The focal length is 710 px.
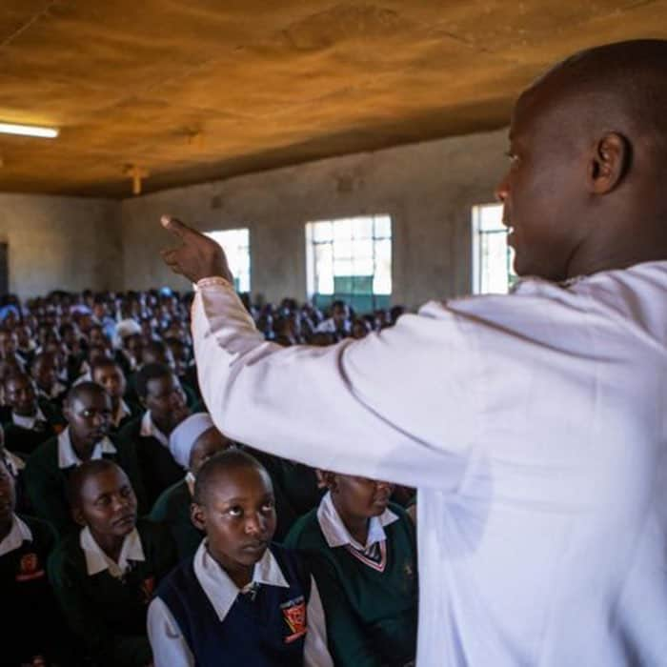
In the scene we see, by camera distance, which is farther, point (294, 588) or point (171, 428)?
point (171, 428)

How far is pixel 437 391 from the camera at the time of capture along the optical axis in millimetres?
676

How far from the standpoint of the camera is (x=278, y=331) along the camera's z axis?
6184 millimetres

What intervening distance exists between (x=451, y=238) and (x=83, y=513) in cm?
660

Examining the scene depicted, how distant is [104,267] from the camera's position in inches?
582

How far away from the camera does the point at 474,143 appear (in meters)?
7.98

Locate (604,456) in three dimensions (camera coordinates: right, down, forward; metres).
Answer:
(0.25, 0.11, 0.66)

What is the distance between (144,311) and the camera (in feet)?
29.7

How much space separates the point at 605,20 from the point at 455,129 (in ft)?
11.4

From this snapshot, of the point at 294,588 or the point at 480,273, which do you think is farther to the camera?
the point at 480,273

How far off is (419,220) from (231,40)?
461cm

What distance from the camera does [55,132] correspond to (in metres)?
7.38

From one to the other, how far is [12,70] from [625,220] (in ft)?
17.6

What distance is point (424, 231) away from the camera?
8672 millimetres

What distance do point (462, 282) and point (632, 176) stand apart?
7.57 metres

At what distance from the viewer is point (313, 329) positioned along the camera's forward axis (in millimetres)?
6980

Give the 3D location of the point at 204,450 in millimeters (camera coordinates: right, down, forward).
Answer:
(-508, 459, 2801)

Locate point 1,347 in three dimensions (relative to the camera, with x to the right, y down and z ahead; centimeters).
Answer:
(-263, 11, 564)

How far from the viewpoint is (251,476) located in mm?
2000

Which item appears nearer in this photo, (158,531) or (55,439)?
(158,531)

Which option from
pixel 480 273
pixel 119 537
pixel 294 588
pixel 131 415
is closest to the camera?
pixel 294 588

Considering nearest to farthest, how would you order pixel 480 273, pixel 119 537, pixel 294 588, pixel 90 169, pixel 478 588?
pixel 478 588
pixel 294 588
pixel 119 537
pixel 480 273
pixel 90 169

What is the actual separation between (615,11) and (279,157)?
596 centimetres
